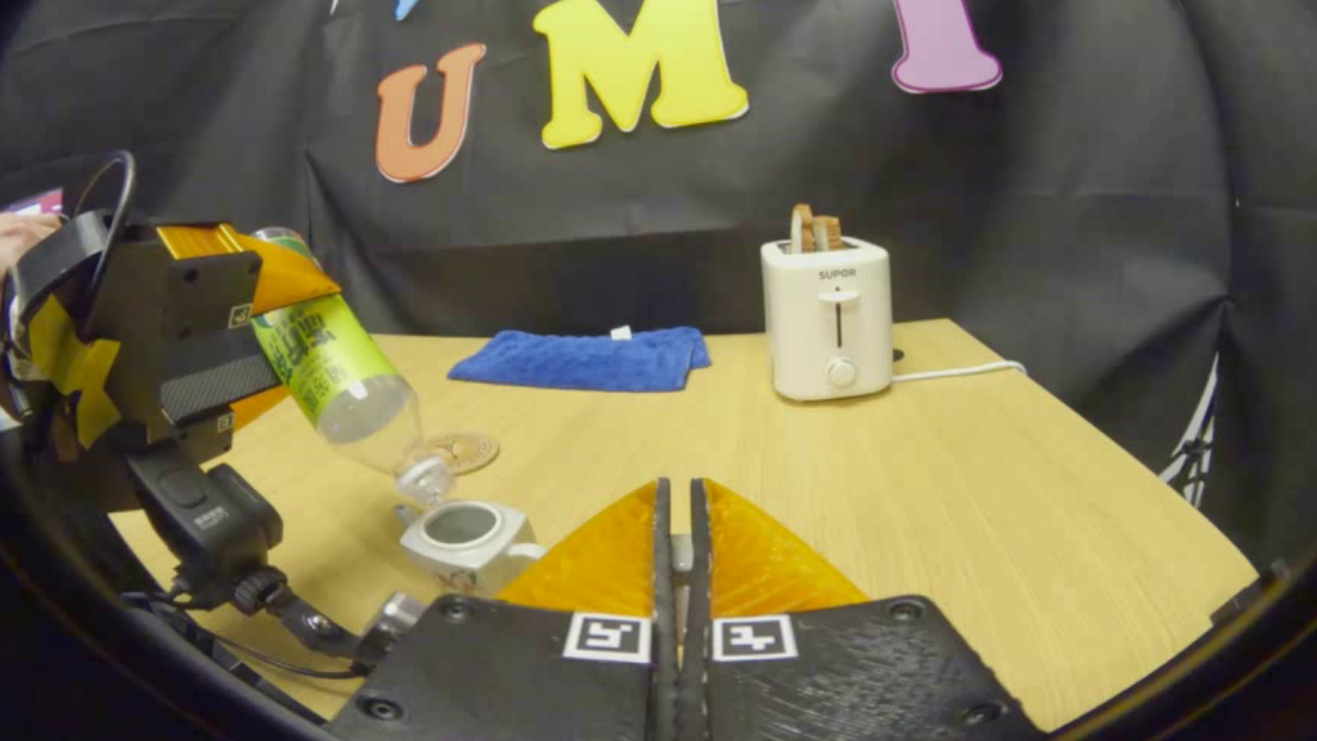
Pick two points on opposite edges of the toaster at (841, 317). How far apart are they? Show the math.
Physical size ~ 12.6 cm
Edge pixels: (766, 321), (890, 315)
Size in the image = sqrt((890 - 766)**2 + (321 - 315)**2) = 124 px
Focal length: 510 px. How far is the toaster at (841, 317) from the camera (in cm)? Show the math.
Distance from the camera = focal length * physical size / size in the image = 510 * 12.6 / 124 = 51.8 cm
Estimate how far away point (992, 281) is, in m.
0.64
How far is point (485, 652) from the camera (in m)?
0.06
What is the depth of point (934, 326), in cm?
69.7
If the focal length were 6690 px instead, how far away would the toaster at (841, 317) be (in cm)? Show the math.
Distance from the camera = focal length * physical size / size in the image = 6690 * 12.6 / 124 = 679.8 cm
